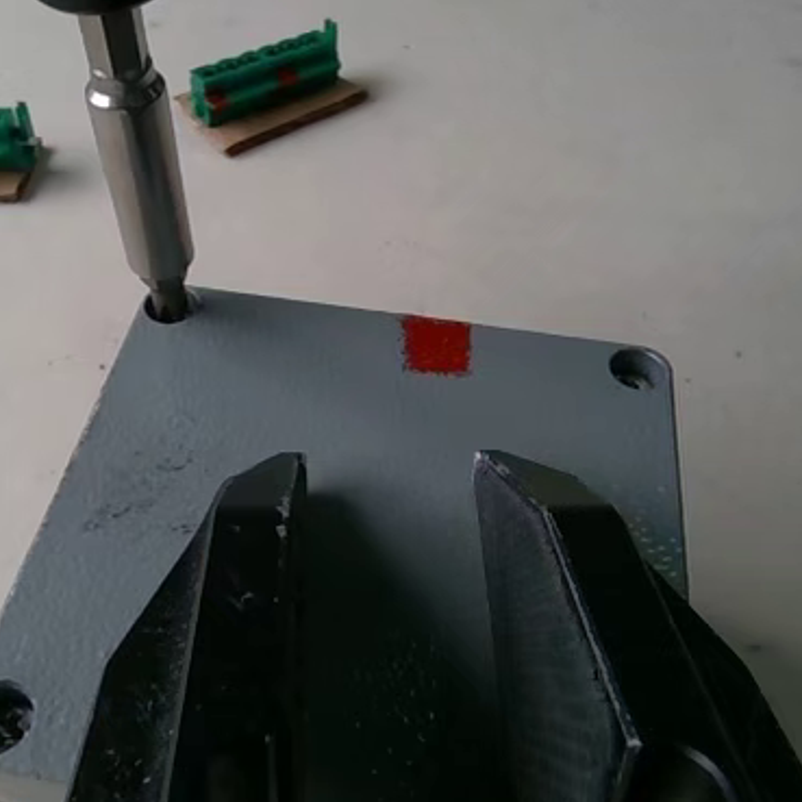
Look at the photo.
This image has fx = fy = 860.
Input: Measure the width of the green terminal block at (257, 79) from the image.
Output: roughly 0.015 m
